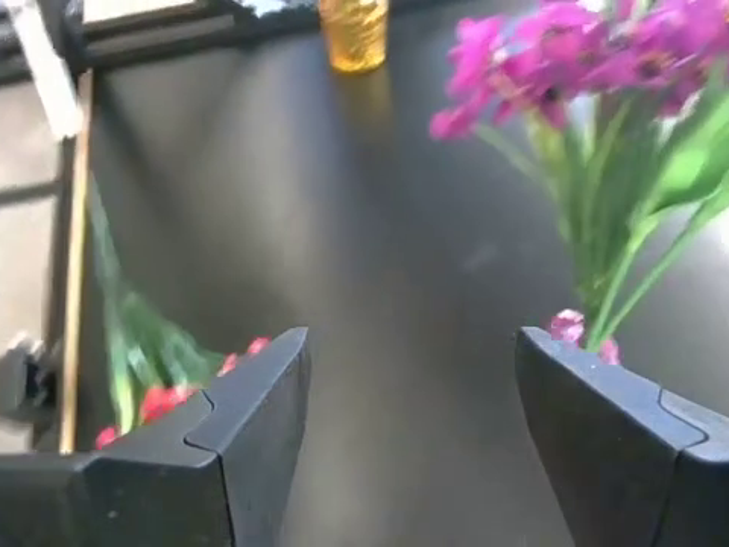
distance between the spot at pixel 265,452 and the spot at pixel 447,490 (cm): 32
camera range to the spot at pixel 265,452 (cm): 7
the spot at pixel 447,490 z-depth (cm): 36
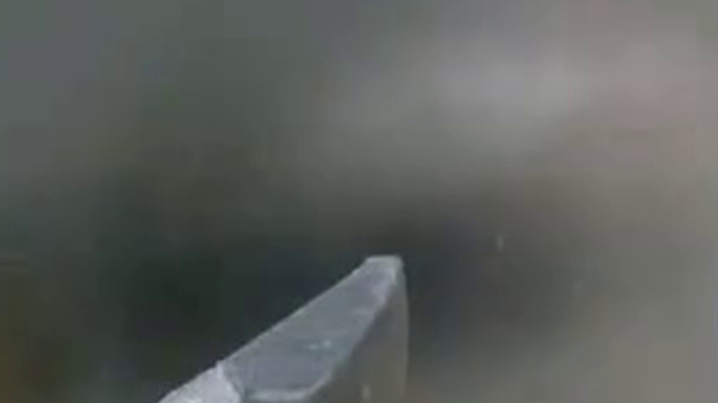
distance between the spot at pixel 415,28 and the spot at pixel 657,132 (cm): 5
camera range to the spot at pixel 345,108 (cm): 15
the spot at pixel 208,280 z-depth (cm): 15
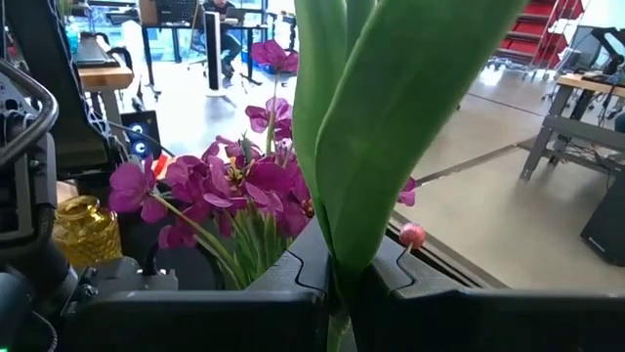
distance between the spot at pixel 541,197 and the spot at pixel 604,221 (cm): 56
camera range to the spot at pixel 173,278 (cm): 29
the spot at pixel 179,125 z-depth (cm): 292
